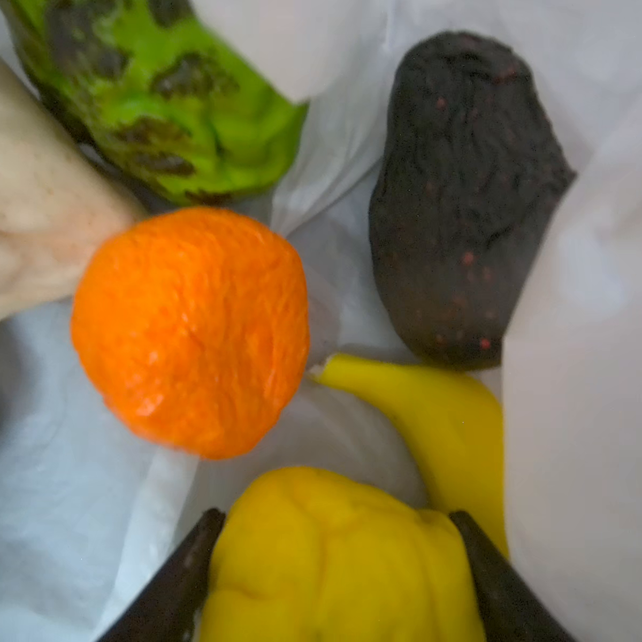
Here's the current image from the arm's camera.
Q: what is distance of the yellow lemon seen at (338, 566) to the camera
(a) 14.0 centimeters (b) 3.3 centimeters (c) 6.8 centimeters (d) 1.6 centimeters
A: (c) 6.8 centimeters
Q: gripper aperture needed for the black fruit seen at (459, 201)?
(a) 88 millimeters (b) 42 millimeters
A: (b) 42 millimeters
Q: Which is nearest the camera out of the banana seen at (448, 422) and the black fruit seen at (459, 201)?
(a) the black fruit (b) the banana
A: (a) the black fruit
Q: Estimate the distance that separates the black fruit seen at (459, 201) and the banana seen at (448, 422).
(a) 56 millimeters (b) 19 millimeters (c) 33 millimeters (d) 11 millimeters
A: (a) 56 millimeters
